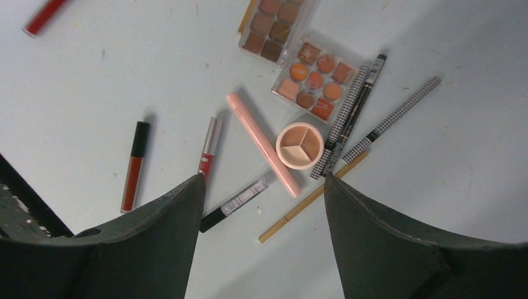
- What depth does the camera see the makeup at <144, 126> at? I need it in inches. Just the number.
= 11.3
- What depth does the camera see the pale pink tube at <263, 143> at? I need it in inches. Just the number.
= 11.2
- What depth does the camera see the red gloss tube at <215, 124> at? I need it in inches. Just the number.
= 11.2
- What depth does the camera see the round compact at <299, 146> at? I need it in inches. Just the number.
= 11.0
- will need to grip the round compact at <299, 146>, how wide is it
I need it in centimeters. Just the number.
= 4.8
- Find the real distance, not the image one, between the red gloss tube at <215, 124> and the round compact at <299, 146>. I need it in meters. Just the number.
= 0.092
